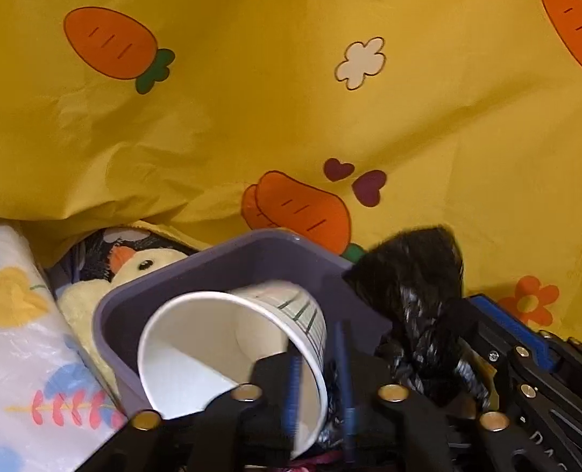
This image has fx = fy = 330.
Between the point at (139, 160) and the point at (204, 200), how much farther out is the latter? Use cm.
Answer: The gap is 7.0 centimeters.
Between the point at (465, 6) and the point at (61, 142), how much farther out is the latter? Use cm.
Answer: The gap is 7.2 centimeters.
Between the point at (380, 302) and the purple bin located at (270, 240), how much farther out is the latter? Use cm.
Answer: The gap is 15.1 centimeters.
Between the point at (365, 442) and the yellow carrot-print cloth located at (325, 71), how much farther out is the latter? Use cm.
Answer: The gap is 29.4 centimeters.
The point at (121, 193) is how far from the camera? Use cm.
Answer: That's 41.9 centimeters.
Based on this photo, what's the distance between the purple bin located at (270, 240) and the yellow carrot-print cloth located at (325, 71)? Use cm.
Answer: About 21.1 centimeters, straight-line.
